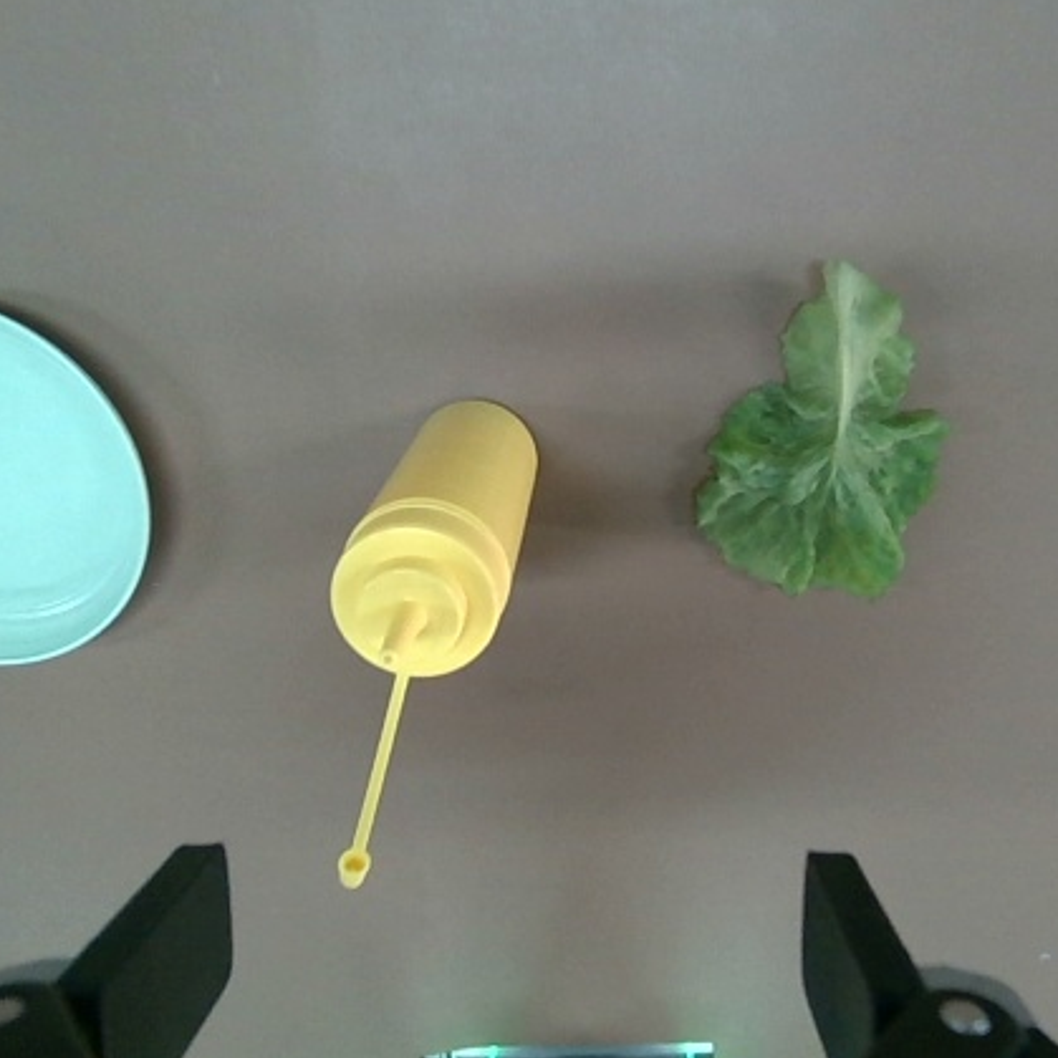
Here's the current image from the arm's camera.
<question>What's the minimum gripper opening that fits around the leaf in cm? Write numbers in words.</question>
<answer>eleven centimetres</answer>
<question>depth from camera for the yellow bottle
Answer in cm. Write numbers in words.</question>
<answer>thirty-four centimetres</answer>
<question>How far is the leaf from me, looking through this camera in cm? Write numbers in words.</question>
<answer>forty-nine centimetres</answer>
